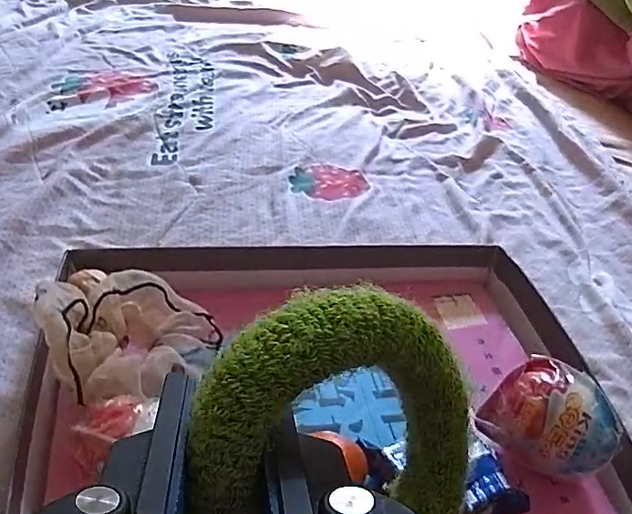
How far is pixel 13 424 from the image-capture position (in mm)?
250

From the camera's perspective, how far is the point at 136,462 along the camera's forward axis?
0.085 meters

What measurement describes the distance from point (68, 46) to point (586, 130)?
28.41 inches

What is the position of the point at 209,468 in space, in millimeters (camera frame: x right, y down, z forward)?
(-18, 37, 92)

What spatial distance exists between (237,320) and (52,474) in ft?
0.492

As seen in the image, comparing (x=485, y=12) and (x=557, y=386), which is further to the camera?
(x=485, y=12)

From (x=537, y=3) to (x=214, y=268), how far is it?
0.885 m

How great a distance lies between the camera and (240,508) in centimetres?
9.2

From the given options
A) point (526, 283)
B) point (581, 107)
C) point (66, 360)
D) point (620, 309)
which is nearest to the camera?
point (66, 360)

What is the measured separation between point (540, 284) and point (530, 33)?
0.683 meters

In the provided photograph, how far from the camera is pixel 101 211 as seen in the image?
1.334 ft

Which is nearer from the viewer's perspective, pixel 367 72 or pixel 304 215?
pixel 304 215

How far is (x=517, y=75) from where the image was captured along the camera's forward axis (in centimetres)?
77.9

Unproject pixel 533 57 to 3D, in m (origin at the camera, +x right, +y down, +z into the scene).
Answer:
(0.401, -0.348, 0.915)

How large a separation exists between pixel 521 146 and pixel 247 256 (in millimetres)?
403

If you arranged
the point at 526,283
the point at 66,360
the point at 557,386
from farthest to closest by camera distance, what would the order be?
the point at 526,283, the point at 557,386, the point at 66,360

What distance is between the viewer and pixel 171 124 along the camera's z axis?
1.717ft

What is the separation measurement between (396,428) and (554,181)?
1.304ft

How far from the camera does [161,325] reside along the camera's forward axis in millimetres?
296

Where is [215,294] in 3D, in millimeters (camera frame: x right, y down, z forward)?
(-64, 24, 358)

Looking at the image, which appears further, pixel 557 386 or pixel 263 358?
pixel 557 386

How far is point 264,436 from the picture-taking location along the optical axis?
0.094 m

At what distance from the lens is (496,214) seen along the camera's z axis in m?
0.499
